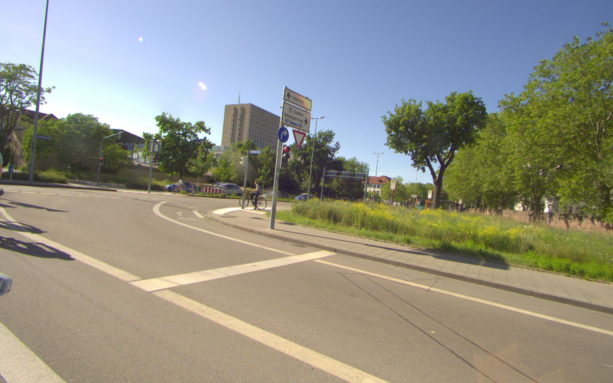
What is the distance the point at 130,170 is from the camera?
56.9m

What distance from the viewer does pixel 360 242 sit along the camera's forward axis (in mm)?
11330

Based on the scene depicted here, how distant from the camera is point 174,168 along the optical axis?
49849 mm

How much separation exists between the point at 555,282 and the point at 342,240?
19.8 feet

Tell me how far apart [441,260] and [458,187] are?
47.4 meters

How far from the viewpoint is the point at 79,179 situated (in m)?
40.4

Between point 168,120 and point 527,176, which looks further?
point 168,120

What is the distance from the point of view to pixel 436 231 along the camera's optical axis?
41.5ft

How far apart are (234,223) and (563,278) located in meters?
11.0

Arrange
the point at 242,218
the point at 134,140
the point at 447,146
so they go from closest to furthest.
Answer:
the point at 242,218, the point at 447,146, the point at 134,140

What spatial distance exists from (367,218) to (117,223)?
9739mm

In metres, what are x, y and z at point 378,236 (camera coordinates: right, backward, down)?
(2.78, -12.37, 1.39)

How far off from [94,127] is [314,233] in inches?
1535

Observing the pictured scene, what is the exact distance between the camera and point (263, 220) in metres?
14.8

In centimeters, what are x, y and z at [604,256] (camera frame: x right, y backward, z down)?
(962, -1022, 175)

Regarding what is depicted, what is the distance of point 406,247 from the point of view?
11.2 meters

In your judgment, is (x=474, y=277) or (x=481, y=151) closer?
(x=474, y=277)

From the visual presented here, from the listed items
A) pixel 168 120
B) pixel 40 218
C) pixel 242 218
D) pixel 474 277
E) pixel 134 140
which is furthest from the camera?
pixel 134 140

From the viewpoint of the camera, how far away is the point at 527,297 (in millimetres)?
6883

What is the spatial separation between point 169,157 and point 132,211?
4104cm

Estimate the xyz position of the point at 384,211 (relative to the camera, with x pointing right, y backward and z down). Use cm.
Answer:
(409, -1688, 59)

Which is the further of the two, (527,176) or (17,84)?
(17,84)

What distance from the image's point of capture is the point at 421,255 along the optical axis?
999 centimetres
